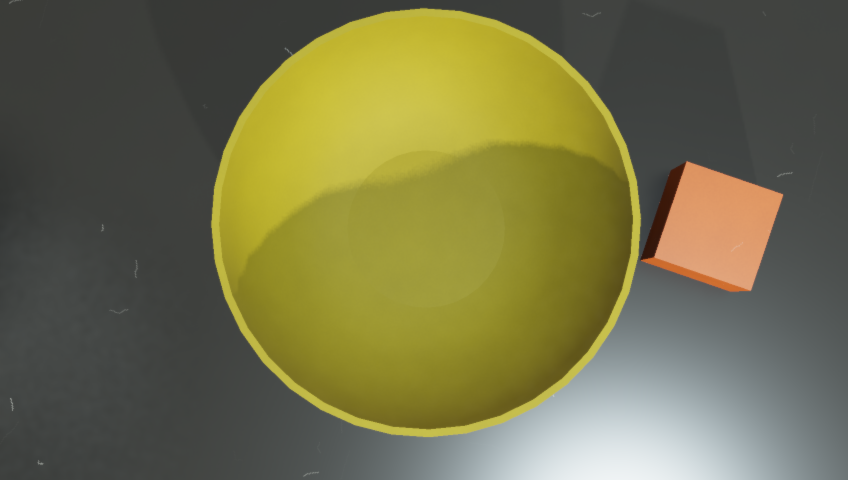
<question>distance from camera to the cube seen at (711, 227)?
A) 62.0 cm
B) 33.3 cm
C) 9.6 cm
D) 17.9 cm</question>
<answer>A)</answer>
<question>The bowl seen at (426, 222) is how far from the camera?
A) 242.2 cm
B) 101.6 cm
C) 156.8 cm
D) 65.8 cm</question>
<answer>D)</answer>
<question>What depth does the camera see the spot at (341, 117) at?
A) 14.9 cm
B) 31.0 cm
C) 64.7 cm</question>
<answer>C)</answer>
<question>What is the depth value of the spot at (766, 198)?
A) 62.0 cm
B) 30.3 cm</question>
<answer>A)</answer>
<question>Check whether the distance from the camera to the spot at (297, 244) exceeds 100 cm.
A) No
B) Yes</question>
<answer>A)</answer>
